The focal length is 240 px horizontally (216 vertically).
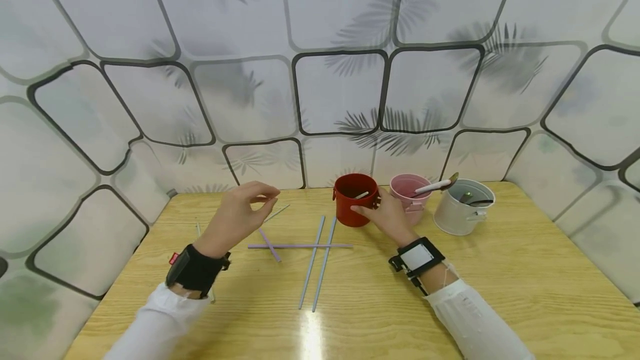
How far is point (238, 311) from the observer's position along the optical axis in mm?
448

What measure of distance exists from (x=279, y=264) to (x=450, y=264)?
33.2 cm

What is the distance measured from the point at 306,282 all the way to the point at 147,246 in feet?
1.316

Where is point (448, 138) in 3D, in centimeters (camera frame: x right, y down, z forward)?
(32.6, -11.4, 60.4)

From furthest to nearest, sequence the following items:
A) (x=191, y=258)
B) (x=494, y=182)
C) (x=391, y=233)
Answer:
1. (x=494, y=182)
2. (x=391, y=233)
3. (x=191, y=258)

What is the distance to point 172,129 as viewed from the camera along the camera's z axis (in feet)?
1.763

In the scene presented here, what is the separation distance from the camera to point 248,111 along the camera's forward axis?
20.51 inches

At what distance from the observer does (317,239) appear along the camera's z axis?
1.849ft

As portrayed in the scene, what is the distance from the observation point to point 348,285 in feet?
1.571

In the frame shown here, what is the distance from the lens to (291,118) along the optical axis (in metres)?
0.554

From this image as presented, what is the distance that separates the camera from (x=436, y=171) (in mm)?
674

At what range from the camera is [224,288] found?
48.1cm

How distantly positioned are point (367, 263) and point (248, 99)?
463mm

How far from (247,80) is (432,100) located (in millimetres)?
402

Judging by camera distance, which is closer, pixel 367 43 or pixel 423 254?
pixel 423 254

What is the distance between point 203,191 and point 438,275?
2.099ft

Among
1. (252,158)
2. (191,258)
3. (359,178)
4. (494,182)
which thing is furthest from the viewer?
(494,182)

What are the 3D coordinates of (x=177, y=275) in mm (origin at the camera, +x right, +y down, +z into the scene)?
(-194, 146, 329)

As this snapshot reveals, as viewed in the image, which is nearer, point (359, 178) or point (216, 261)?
point (216, 261)

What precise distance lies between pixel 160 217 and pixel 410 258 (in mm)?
627

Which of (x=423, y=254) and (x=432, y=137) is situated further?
(x=432, y=137)

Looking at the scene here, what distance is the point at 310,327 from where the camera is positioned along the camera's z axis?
42.1 cm

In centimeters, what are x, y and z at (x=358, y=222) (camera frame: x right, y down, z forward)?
(9.4, 11.4, 57.2)
